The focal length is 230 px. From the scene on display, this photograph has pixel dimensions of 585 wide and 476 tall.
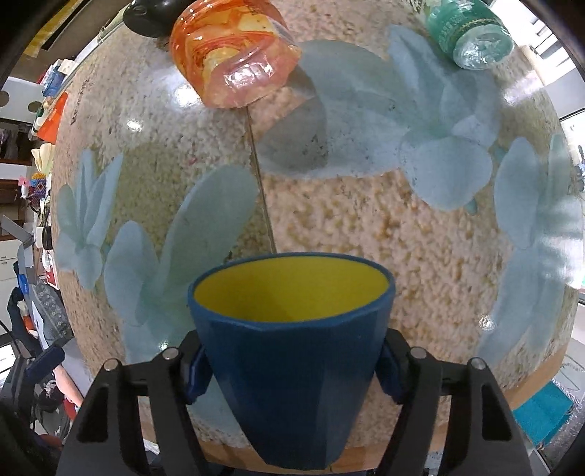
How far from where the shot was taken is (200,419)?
0.497ft

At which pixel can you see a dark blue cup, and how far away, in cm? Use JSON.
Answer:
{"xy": [292, 370], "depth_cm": 5.4}

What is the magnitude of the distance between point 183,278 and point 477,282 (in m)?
0.192

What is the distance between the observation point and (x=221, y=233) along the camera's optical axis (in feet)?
0.416

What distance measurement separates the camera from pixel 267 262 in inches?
4.13

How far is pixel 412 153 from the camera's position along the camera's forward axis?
106 mm

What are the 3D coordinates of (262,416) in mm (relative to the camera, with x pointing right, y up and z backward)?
(-12, -61, -65)

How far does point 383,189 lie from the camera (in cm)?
11.1

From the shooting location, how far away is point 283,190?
0.119 m

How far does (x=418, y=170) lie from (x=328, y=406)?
123 millimetres

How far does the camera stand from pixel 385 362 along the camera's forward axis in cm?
8.0

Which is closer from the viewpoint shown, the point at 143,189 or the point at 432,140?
the point at 432,140

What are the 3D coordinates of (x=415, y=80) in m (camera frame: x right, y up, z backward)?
(0.078, 0.110, -0.099)

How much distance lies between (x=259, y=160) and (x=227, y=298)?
0.077 m

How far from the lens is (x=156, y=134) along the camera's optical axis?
127 mm

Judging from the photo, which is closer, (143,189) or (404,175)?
(404,175)

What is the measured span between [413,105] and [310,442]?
18.5cm
